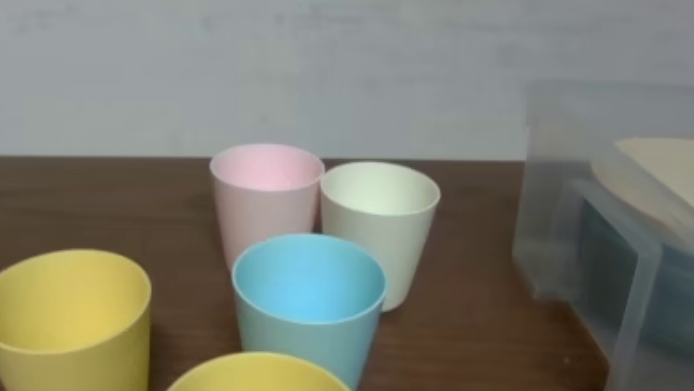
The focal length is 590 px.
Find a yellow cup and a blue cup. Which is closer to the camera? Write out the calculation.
Yellow cup: pixel (62, 312), depth ≈ 29.3 cm
Blue cup: pixel (309, 283), depth ≈ 32.2 cm
Comparison: 29.3 < 32.2
Closer to the camera: yellow cup
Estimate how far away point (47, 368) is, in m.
0.24
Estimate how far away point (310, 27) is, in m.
0.54
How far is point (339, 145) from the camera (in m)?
0.60
